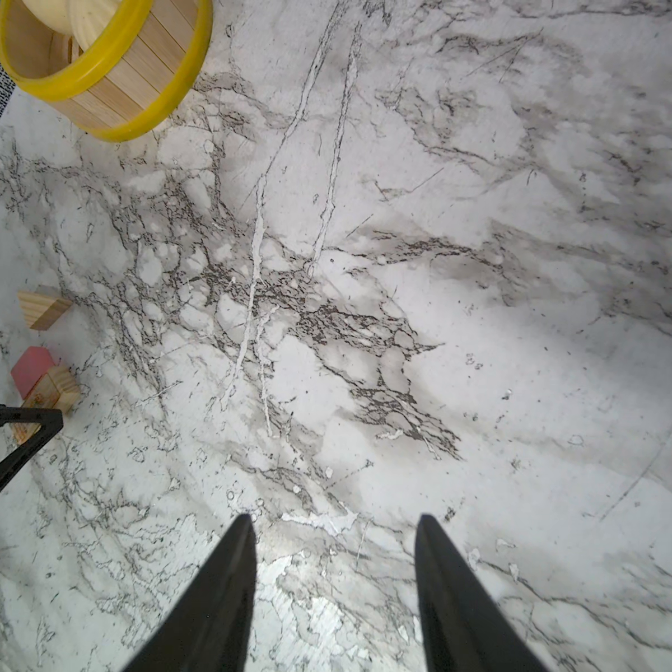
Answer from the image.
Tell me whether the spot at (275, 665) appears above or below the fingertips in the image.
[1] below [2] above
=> 1
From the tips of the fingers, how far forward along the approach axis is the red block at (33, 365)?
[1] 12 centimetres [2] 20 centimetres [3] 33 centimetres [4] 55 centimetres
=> 2
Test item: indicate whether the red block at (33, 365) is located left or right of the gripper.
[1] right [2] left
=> 2
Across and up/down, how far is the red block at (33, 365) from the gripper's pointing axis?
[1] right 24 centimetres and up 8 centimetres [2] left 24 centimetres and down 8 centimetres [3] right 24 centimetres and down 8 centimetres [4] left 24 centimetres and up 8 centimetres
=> 2
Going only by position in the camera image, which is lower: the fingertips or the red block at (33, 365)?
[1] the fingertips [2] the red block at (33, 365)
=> 1
